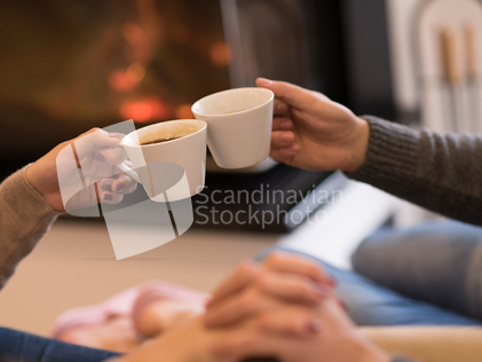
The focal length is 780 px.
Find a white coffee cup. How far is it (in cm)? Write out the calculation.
Location: (168, 156)
Edge pixels: (123, 171), (205, 148)
Apparent size = sqrt((205 - 123)^2 + (171 - 148)^2) = 85 px
Real size: about 8.7 cm
Depth = focal length * real size / apparent size = 780 * 8.7 / 85 = 79.8 cm
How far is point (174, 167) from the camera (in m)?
0.783
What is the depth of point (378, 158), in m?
1.009
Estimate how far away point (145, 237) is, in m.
0.859
